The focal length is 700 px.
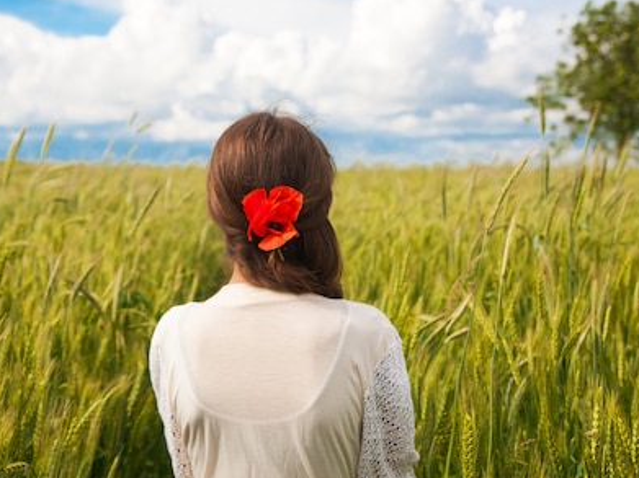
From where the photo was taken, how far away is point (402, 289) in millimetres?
1853

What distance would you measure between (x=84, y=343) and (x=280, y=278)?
975 millimetres

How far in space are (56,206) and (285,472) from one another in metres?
2.86

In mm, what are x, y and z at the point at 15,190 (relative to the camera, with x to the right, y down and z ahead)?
(-2148, -344, 4789)

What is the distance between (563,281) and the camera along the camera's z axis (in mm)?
2032

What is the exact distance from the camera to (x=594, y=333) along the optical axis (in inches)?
65.9

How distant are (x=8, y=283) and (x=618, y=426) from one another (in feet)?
6.23

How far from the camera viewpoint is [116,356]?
2066mm

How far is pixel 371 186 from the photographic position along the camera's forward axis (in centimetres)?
704

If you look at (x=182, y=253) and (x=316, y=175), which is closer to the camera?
(x=316, y=175)

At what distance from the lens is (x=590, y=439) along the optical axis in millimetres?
1339

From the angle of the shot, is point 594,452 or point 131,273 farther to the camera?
point 131,273

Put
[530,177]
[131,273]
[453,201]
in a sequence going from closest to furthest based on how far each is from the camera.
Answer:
[131,273]
[453,201]
[530,177]

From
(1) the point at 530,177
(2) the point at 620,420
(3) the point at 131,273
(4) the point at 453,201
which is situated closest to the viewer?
(2) the point at 620,420

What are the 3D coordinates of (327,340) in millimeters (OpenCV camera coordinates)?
(14, 194, 1353)

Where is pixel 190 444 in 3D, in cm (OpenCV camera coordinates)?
(-26, 42, 142)

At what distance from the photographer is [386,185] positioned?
23.5 ft

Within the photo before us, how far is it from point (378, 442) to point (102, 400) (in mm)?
624

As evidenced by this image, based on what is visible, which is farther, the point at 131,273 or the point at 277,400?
the point at 131,273

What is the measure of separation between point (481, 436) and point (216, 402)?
0.63 meters

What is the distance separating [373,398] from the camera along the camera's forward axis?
1.40m

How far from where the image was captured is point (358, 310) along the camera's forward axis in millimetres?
1394

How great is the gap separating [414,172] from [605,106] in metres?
13.1
